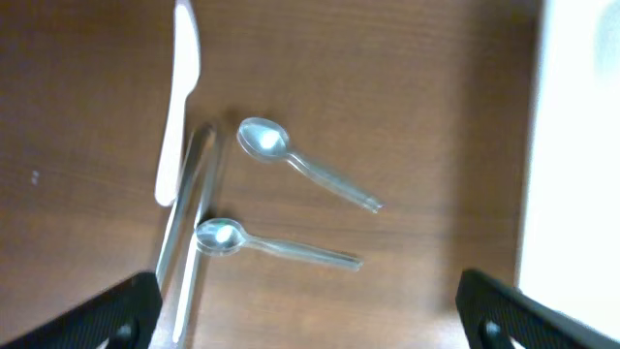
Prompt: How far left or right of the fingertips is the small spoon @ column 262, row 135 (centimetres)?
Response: 4.2 centimetres to the left to line up with the small spoon @ column 262, row 135.

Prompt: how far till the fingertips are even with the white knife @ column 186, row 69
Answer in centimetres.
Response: Roughly 22.2 centimetres.

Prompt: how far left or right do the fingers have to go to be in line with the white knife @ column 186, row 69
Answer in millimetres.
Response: Maybe 111 millimetres to the left.

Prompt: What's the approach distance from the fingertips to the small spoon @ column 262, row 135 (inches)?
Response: Looks like 7.4 inches.

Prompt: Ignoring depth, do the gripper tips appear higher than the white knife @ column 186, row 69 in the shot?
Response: No.

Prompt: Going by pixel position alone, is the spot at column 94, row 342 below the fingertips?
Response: Yes.

